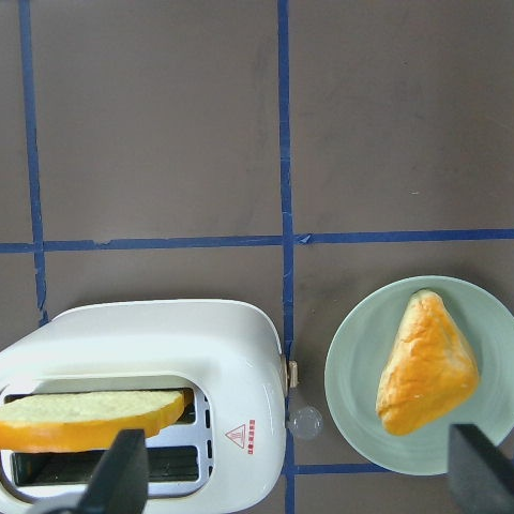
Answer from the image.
The camera sees the toaster at a depth of 0.342 meters.
To be in line with the toaster, the fingertips should slide 0.041 meters to the left.
